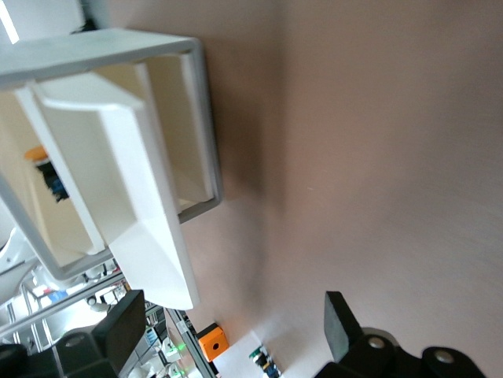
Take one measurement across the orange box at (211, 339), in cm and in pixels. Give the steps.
Actual size ≈ 9.6 cm
Opposite edges: (206, 328), (219, 354)
Size in the image = √((219 − 206)² + (354 − 328)²) = 29 px
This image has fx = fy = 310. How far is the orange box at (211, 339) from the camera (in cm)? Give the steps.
Depth = focal length × actual size ÷ size in the image = 310 × 9.6 ÷ 29 = 102.6 cm
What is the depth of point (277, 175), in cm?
39.5
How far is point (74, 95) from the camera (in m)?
0.274
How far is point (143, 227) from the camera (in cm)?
49.6
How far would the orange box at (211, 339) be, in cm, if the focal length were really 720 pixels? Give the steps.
Depth = focal length × actual size ÷ size in the image = 720 × 9.6 ÷ 29 = 238.3 cm
